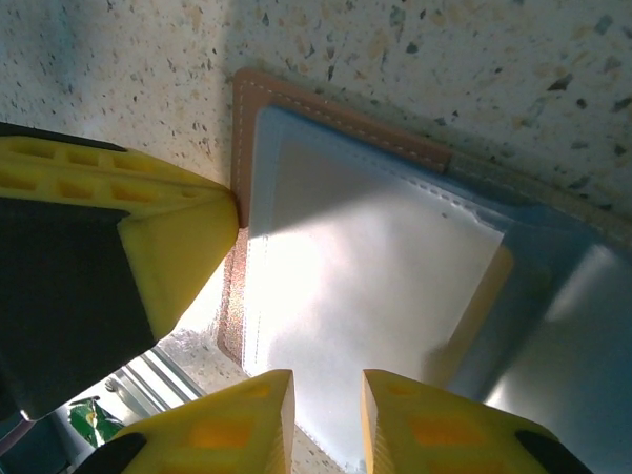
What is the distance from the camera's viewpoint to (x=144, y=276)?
92 mm

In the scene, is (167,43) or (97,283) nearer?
(97,283)

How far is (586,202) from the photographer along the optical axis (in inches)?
2.67

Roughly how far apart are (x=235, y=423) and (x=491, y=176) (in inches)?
2.50

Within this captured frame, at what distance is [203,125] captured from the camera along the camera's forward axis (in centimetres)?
12.1

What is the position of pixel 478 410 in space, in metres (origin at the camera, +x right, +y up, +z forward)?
(0.028, -0.030, 0.069)

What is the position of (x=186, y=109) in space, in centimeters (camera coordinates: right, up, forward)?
(-3.9, 3.8, 12.3)

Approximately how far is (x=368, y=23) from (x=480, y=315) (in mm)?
60

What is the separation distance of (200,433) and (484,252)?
0.190 feet

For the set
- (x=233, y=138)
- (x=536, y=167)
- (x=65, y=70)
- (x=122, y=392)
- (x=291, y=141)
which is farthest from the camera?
(x=122, y=392)

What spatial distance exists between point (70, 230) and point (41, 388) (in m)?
0.041

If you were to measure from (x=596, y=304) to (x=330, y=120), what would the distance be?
6.2 cm

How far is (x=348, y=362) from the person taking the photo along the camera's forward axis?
0.106 meters

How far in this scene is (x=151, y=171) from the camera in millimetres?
115

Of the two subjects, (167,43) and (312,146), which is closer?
(312,146)

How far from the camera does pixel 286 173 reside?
0.318ft

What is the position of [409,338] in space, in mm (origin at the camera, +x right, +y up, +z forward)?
(20, -22, 89)

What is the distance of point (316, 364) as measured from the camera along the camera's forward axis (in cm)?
11.6

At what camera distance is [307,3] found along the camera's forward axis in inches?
3.36

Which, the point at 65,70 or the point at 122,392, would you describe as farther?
the point at 122,392

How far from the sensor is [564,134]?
6.6 centimetres

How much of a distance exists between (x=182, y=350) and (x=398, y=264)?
14.6cm

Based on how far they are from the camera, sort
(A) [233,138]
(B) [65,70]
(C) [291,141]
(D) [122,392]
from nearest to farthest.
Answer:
(C) [291,141] < (A) [233,138] < (B) [65,70] < (D) [122,392]
